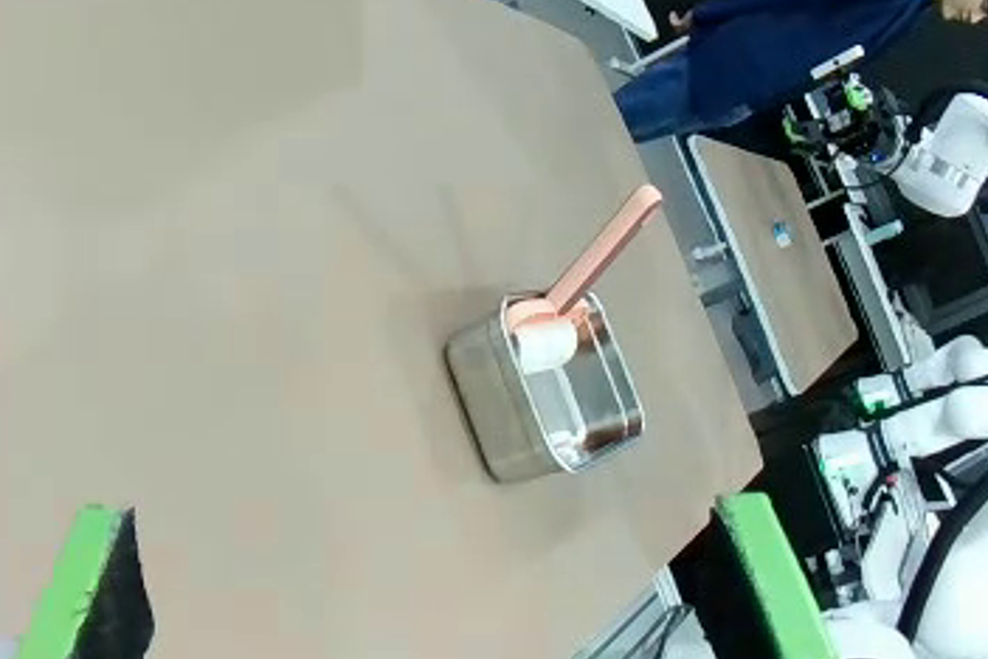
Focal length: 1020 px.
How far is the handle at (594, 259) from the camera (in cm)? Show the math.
True span ≈ 10.8 cm
Edges: (552, 308), (656, 189)
Apparent span = √((656 − 552)² + (308 − 189)²) = 158 px
Depth = focal length × true span / apparent span = 1020 × 10.8 / 158 = 69.7 cm
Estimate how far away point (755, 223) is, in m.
2.35
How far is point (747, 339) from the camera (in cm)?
222.4
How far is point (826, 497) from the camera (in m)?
1.95
